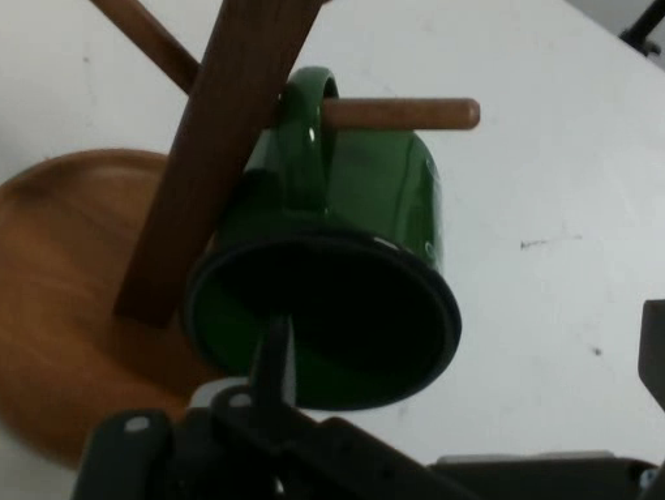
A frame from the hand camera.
**Give me the depth of the green mug at (370,188). (Unit: millimetres) Use a full sentence.**
Along the camera's viewing axis, the green mug at (370,188) is 248 mm out.

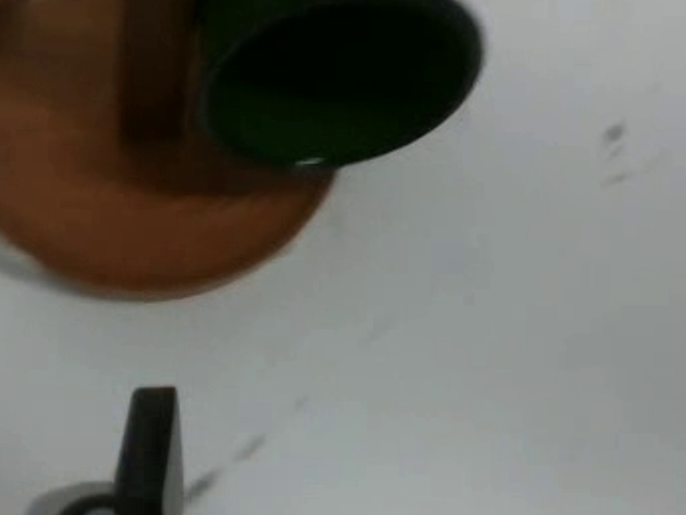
**Give me the depth of the spot at pixel (246,386). (Unit: millimetres) Use a full sentence.**
Along the camera's viewing axis, the spot at pixel (246,386) is 424 mm out.

